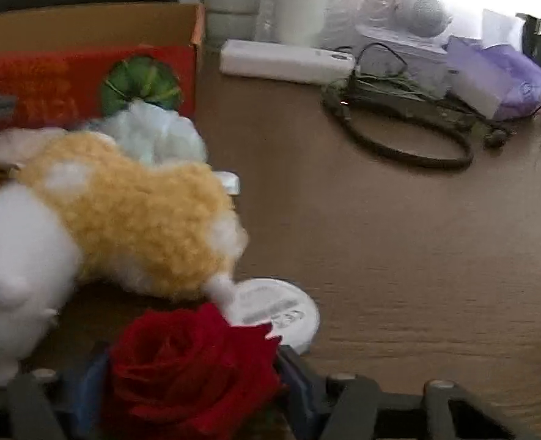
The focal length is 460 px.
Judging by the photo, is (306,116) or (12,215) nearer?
(12,215)

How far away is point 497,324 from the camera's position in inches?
8.20

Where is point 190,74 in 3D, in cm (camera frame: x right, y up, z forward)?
(-5.3, 10.2, 30.3)

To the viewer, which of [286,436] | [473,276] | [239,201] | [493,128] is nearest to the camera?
[286,436]

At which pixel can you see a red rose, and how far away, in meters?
[194, 358], 0.111 meters

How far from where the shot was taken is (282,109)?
40.0 cm

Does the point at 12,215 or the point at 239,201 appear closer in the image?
the point at 12,215

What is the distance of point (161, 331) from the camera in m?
0.121

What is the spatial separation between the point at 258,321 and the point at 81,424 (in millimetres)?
102

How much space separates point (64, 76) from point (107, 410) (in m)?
0.258

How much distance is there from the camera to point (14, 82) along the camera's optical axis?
283mm

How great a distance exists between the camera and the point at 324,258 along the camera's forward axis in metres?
0.233

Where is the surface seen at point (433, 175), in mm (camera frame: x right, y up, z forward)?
(125, 34, 333)

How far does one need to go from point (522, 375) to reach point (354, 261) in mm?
105

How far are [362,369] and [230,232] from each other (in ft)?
0.255

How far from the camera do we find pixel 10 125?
30.2 centimetres

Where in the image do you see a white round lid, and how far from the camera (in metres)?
(275, 305), 0.187 metres

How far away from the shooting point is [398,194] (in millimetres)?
300

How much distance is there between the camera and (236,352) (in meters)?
0.119
